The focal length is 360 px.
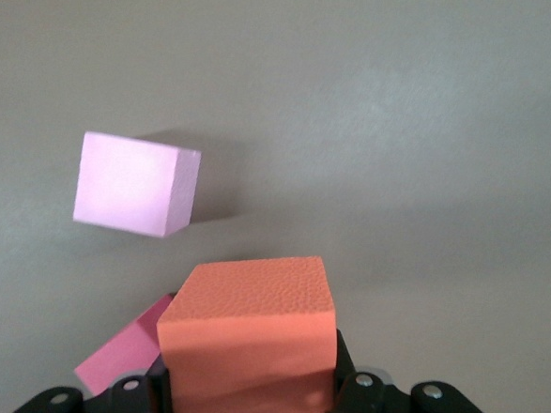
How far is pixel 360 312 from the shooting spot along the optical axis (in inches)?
11.65

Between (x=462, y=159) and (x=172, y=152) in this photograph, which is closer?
(x=172, y=152)

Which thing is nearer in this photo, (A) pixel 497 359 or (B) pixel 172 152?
(B) pixel 172 152

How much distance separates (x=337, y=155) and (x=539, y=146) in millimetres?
155

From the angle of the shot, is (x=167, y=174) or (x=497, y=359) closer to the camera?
(x=167, y=174)

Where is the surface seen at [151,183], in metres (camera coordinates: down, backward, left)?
(-0.015, -0.236, 0.080)

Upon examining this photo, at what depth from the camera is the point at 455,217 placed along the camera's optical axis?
0.931 feet

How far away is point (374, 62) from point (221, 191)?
0.507 feet

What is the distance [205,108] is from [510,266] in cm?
27.4

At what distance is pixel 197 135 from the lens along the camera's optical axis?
0.291 m

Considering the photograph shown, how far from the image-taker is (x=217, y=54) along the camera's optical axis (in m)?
0.284

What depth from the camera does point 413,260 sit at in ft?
0.948

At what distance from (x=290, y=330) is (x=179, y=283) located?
206 mm

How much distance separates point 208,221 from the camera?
29.7 centimetres

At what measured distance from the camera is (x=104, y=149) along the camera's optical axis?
0.235m

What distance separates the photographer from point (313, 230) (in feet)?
0.957

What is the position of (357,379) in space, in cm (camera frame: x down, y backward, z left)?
(5.4, -11.2, -2.6)

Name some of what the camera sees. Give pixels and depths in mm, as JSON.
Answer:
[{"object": "orange block", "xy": [247, 347], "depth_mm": 119}]
